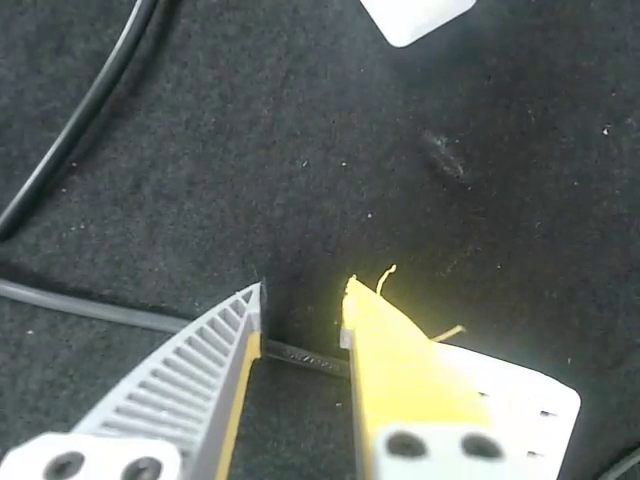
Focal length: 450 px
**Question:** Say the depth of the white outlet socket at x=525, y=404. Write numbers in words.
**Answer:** thirteen centimetres

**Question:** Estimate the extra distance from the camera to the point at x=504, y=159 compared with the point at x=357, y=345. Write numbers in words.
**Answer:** five centimetres

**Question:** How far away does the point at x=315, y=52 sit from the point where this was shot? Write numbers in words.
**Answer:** fourteen centimetres

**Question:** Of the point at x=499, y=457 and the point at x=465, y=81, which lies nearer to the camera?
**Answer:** the point at x=499, y=457

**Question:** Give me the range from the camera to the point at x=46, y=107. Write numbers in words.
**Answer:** thirteen centimetres

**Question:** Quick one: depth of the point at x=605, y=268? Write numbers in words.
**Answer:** sixteen centimetres

